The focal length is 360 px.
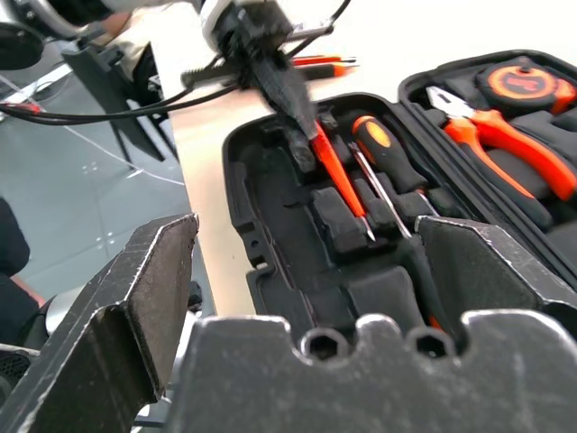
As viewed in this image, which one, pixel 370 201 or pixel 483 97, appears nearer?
pixel 370 201

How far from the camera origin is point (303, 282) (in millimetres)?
214

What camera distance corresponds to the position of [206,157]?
31.7 cm

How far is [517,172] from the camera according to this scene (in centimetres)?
23.3

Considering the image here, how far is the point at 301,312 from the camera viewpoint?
0.18m

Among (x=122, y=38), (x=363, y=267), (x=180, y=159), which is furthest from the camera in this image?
(x=122, y=38)

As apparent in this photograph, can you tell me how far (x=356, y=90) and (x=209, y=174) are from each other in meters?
0.17

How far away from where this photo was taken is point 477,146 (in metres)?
0.24

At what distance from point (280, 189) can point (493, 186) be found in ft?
0.46

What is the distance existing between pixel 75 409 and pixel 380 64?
0.40m

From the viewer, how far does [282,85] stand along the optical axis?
251mm

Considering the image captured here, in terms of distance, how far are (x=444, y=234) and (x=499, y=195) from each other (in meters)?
0.16

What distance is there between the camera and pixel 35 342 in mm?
338

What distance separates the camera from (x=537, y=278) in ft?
0.20

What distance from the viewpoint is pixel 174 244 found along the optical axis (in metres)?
0.08

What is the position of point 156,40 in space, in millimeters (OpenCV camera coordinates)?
(-184, -249, 508)

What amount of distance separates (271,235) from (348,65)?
232 mm

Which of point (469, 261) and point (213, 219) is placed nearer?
point (469, 261)

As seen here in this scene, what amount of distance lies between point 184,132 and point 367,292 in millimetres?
245

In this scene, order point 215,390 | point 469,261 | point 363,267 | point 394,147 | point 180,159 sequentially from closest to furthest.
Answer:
1. point 215,390
2. point 469,261
3. point 363,267
4. point 394,147
5. point 180,159

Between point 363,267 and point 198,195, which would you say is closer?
point 363,267

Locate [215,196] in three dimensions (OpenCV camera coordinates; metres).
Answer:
(-0.055, -0.014, 0.283)

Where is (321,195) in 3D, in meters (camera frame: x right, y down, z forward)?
(0.024, -0.012, 0.235)
